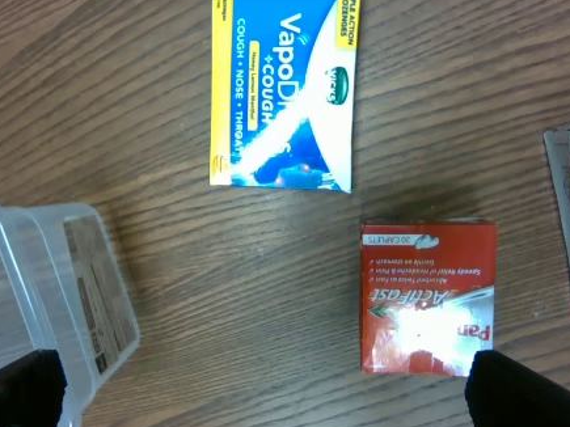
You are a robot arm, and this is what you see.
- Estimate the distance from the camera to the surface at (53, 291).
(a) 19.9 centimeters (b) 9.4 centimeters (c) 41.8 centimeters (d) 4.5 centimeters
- a
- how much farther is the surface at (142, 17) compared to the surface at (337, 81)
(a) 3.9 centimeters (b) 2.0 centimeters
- a
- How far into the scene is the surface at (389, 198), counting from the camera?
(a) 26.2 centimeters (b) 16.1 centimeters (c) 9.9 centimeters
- a
